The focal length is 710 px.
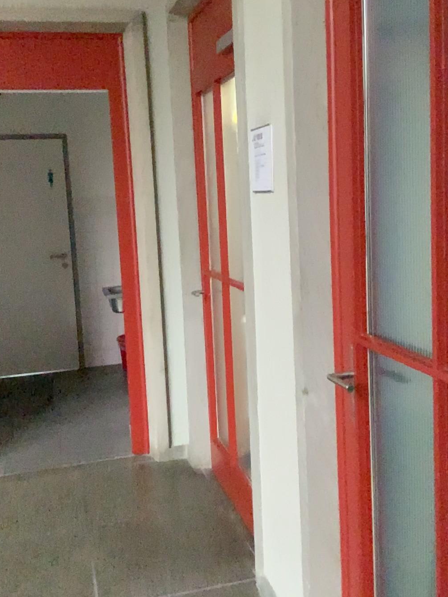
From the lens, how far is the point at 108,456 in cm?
412

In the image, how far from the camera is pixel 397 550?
2226 mm

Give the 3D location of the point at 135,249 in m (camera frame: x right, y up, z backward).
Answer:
(-0.50, 0.28, -4.00)

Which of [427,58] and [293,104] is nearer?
[427,58]

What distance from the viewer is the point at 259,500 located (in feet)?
8.70

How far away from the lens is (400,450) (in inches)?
83.1

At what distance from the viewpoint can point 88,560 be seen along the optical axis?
2.96 m

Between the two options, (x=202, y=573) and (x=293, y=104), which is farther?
(x=202, y=573)

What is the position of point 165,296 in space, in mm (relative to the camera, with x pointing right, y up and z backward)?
(-327, 15, -4005)

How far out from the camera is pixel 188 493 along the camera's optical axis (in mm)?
3597

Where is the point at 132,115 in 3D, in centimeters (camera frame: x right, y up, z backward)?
(-51, 101, -390)

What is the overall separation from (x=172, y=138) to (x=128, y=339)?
1.16m

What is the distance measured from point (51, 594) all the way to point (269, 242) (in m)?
1.57

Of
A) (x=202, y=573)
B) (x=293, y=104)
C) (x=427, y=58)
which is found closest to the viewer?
(x=427, y=58)

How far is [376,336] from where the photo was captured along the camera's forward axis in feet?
6.82

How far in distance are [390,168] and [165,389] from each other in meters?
2.40

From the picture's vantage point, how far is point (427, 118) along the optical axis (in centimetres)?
172

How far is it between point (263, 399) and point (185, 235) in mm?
1508

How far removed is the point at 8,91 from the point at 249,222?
1.93 m

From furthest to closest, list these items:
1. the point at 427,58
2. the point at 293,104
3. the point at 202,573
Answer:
the point at 202,573
the point at 293,104
the point at 427,58

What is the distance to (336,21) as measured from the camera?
174 centimetres

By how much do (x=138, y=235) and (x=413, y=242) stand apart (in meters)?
2.23
